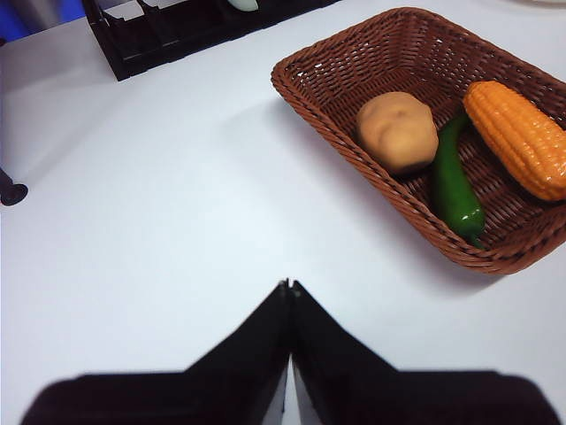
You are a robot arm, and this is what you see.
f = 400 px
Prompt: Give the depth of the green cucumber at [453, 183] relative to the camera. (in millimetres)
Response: 320 millimeters

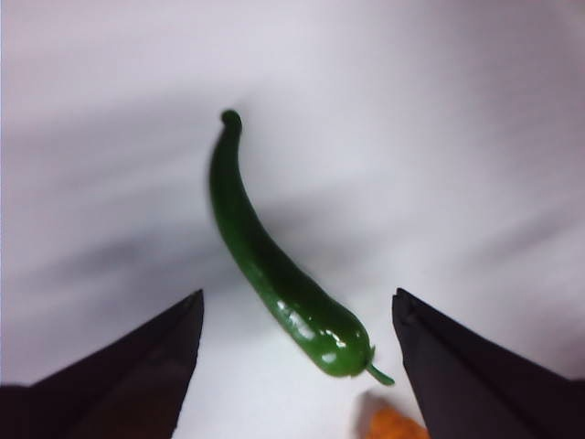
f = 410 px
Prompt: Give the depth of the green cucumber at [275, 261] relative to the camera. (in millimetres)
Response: 215 millimeters

